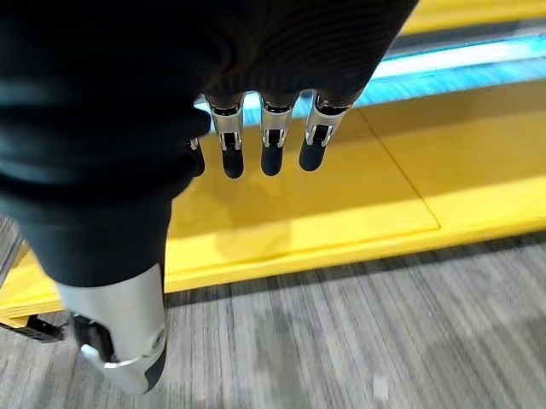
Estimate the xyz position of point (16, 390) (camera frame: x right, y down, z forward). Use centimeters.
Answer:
(-49.5, 35.0, 53.6)

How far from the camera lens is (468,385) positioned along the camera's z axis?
18.45 inches

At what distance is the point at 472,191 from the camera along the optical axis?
1.658 feet

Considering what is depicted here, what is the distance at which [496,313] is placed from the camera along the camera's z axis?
20.90 inches

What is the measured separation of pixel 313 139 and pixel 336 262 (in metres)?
0.367

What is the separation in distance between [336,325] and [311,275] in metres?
0.117

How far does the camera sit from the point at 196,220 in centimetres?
54.0

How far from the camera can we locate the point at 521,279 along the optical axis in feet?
1.854

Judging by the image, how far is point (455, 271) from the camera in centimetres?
59.4

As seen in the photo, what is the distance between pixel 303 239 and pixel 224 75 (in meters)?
0.437

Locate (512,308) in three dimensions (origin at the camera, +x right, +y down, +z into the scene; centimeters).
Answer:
(50.2, 18.1, 53.3)

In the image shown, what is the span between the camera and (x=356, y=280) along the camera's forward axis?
607 mm

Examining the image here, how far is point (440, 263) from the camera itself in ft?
1.994

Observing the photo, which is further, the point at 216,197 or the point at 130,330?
the point at 216,197

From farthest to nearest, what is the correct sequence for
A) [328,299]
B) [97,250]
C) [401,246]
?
[328,299] → [401,246] → [97,250]

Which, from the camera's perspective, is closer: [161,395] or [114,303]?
[114,303]

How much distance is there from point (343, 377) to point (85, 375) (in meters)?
0.511

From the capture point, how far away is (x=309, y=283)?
61.4 cm

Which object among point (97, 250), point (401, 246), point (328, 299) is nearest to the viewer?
point (97, 250)

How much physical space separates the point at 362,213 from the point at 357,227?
3.6cm

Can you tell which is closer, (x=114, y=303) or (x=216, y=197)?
(x=114, y=303)

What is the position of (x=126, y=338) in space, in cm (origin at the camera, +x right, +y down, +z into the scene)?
(-3.2, 2.9, 6.5)

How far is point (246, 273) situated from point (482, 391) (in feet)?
1.496
